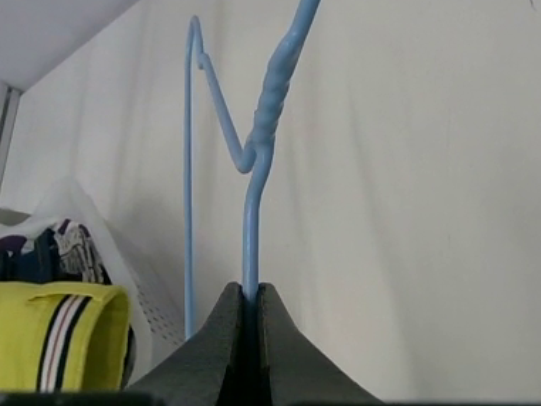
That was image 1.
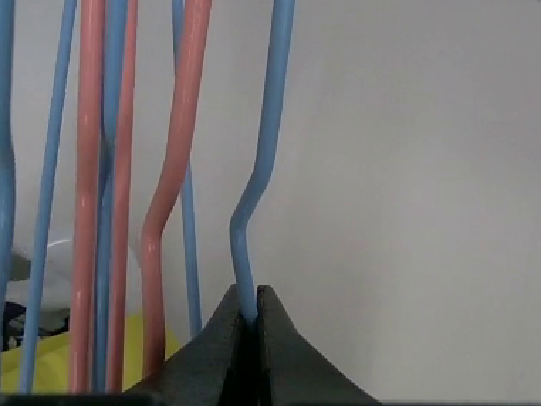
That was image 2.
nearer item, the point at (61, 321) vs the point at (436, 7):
the point at (61, 321)
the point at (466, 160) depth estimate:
49 cm
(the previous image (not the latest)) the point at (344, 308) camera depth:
39 cm
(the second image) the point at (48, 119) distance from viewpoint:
48 cm
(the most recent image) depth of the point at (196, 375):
9 cm
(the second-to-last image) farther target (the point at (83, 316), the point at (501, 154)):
the point at (501, 154)
